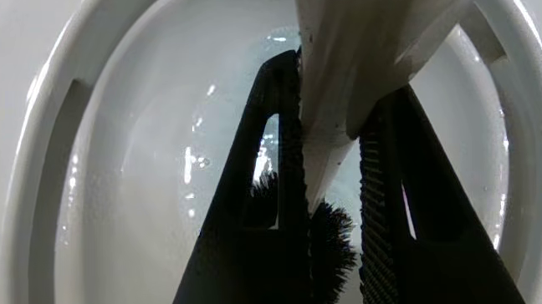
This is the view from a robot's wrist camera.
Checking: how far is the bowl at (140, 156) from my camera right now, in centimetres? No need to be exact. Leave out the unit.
40
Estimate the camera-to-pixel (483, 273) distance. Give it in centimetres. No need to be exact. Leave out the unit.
8
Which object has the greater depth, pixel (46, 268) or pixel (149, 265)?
pixel (149, 265)
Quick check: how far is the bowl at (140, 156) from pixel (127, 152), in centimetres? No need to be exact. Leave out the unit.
1
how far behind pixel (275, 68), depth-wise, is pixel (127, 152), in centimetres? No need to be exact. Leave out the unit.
28
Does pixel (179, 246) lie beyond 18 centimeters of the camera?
yes
